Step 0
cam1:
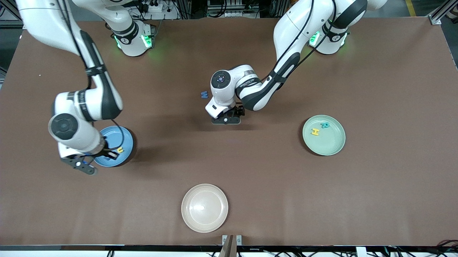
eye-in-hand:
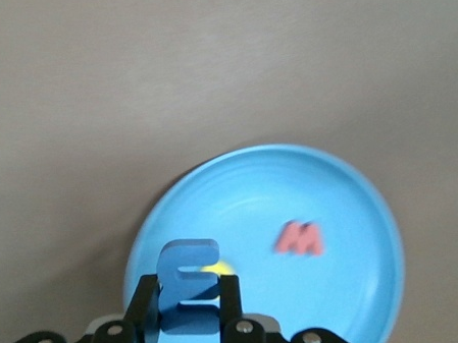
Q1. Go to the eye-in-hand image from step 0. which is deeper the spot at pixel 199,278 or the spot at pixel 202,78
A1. The spot at pixel 202,78

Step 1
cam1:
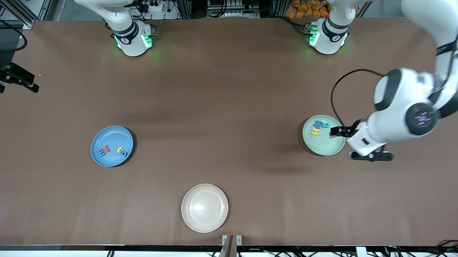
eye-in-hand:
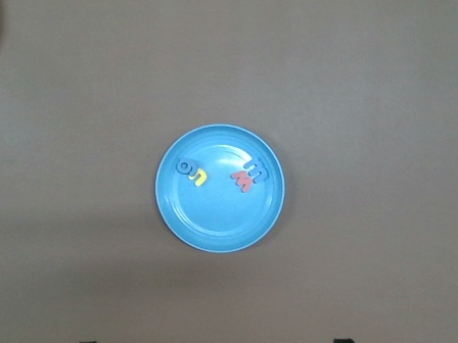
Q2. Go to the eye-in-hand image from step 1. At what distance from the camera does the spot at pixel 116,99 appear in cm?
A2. 63.0 cm

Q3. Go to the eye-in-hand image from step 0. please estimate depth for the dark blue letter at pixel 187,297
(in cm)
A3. 15.0 cm

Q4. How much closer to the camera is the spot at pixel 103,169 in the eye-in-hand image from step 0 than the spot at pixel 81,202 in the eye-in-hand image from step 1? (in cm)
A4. 36.6 cm

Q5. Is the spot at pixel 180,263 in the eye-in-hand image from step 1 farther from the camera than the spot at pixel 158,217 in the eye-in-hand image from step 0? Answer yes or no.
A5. Yes

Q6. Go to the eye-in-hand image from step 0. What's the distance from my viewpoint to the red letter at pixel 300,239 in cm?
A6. 29.4 cm

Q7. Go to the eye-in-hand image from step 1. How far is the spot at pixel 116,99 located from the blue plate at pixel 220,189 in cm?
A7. 21.2 cm

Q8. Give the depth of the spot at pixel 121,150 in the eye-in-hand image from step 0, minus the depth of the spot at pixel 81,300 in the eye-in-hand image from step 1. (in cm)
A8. -37.0 cm

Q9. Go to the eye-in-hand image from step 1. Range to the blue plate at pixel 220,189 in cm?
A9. 62.5 cm

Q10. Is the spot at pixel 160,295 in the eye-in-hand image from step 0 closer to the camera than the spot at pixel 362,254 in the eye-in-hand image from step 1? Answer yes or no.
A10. Yes

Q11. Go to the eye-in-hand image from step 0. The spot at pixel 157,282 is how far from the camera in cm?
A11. 15.3 cm

